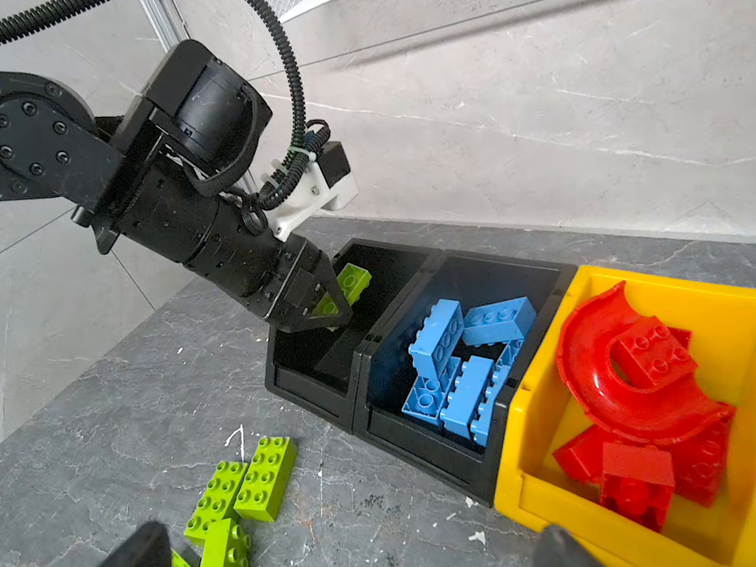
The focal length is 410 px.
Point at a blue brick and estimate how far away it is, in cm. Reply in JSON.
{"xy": [434, 344], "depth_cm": 34.4}
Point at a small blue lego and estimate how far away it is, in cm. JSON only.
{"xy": [462, 398], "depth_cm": 32.6}
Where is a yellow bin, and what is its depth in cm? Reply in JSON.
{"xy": [701, 562], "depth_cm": 20.2}
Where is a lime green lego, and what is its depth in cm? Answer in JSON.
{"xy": [265, 483], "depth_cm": 34.8}
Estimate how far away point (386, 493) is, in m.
0.328
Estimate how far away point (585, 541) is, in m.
0.231
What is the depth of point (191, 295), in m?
0.699
